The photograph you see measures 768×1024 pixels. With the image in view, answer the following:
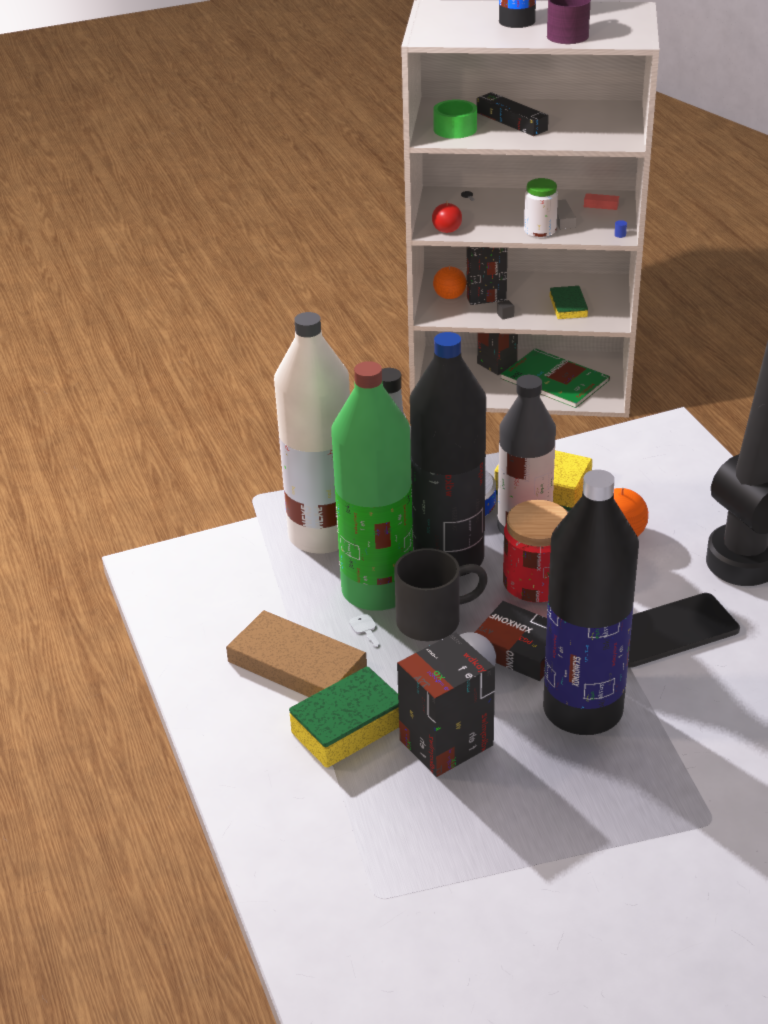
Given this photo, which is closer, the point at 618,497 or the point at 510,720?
the point at 510,720

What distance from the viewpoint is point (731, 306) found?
3927 mm

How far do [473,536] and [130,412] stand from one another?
1961 millimetres

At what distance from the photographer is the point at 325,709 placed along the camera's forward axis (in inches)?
63.68

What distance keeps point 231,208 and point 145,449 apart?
4.016ft

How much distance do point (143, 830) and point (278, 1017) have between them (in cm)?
127.6

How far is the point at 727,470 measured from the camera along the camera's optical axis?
5.809ft

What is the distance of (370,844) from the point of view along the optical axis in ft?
4.982

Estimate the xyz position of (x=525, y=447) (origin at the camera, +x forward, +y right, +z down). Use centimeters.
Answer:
(180.3, 16.9, -7.7)

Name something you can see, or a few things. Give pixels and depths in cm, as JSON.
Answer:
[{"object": "bottle", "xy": [449, 456], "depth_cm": 173.0}]

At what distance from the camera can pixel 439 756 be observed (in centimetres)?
156.9

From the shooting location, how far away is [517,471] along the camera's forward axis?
1.827 metres

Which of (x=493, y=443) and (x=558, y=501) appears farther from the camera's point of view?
(x=493, y=443)

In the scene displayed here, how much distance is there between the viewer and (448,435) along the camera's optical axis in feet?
5.617

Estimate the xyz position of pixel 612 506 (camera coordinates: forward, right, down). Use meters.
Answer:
(1.480, 0.224, -0.005)

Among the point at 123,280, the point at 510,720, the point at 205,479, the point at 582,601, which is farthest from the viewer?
the point at 123,280

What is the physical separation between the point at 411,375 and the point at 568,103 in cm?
70.4

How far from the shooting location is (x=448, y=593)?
5.639 ft
